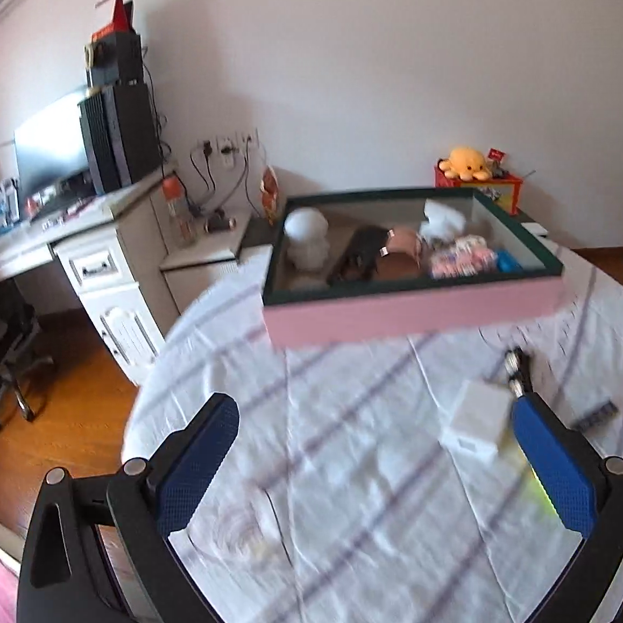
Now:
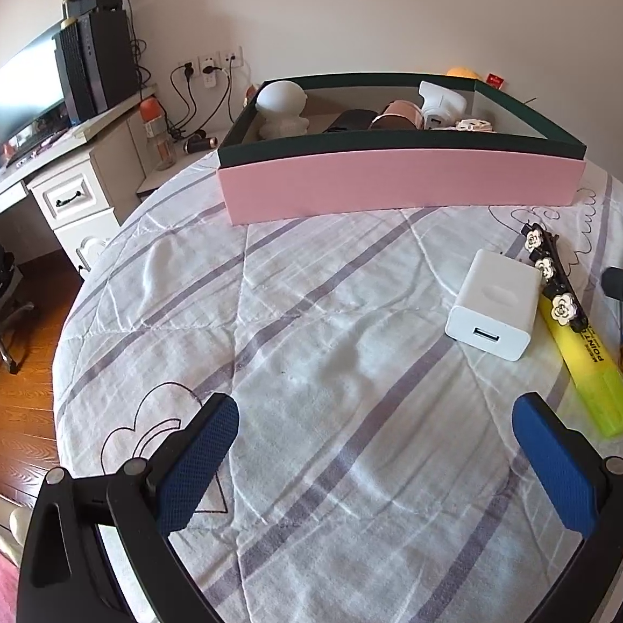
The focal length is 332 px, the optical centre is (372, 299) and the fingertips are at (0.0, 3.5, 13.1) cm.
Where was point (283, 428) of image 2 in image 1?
[328, 511]
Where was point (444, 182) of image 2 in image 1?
[444, 313]
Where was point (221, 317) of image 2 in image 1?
[276, 432]
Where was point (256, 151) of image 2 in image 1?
[292, 296]
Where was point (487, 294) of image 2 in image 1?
[469, 418]
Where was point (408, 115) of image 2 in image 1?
[412, 251]
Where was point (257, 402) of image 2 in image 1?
[308, 494]
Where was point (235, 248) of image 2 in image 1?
[279, 372]
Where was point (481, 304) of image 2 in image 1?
[464, 426]
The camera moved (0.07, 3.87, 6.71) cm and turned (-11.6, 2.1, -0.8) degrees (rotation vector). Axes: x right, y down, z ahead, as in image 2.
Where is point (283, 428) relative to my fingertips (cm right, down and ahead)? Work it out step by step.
In image 1: (328, 511)
Lens distortion: too large to triangulate
Depth by eye ≈ 12.2 cm
Right of the camera ≈ -3.6 cm
Down from the camera ≈ 5.2 cm
From the fingertips = (right, down, depth) − fingertips = (-3.6, 5.2, 12.2) − (0.0, 3.5, 13.1) = (-3.6, 1.7, -0.9) cm
If I closed now, would that point be between the fingertips? maybe
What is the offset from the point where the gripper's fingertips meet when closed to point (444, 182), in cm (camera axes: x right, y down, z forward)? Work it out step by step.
In image 1: (444, 313)
Lens distortion: too large to triangulate
Depth by eye ≈ 21.9 cm
Right of the camera ≈ 5.0 cm
Down from the camera ≈ -8.2 cm
From the fingertips = (right, down, depth) − fingertips = (5.0, -8.2, 21.9) − (0.0, 3.5, 13.1) = (5.0, -11.7, 8.8) cm
If I closed now, would that point be between the fingertips? no
